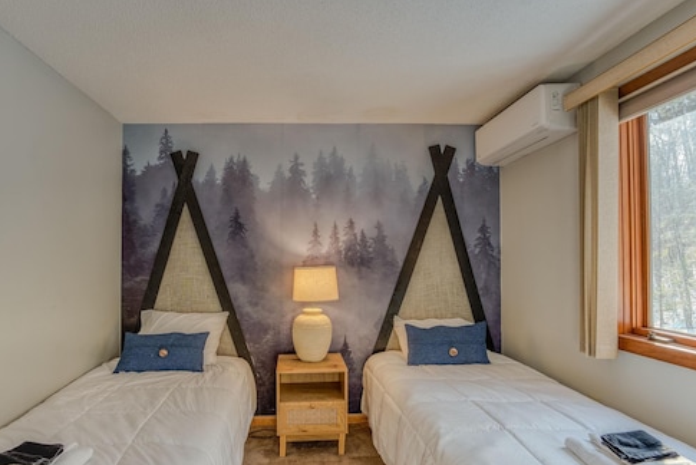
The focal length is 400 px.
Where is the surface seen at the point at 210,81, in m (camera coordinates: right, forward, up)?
(-0.84, 2.39, 0.91)

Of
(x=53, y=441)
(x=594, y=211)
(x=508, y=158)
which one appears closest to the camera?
(x=53, y=441)

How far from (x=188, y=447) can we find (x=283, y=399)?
3.80 feet

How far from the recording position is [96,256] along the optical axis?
2.60 metres

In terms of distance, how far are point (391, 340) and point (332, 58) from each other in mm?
2091

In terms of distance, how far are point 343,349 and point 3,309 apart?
2.17 m

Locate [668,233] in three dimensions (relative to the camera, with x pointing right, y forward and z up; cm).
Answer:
(153, 202, -1)

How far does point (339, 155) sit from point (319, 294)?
1.15 m

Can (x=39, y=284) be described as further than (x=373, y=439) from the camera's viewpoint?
No

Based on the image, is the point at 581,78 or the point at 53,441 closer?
the point at 53,441

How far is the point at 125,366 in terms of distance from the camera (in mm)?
2392

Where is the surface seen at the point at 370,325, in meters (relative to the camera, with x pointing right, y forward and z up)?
(0.17, 3.14, -0.75)

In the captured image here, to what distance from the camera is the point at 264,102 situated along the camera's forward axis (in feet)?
8.97

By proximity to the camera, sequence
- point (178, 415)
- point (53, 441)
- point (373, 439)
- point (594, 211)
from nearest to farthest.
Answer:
point (53, 441), point (178, 415), point (594, 211), point (373, 439)

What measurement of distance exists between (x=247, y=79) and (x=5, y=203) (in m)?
1.41

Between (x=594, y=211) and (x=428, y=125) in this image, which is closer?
(x=594, y=211)

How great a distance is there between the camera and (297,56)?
2151 mm

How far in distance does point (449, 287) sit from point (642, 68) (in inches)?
73.2

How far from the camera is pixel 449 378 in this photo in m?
2.43

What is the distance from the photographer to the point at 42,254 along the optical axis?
2003mm

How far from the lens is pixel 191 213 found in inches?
120

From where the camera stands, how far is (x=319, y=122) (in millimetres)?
3173

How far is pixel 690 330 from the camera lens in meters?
1.91
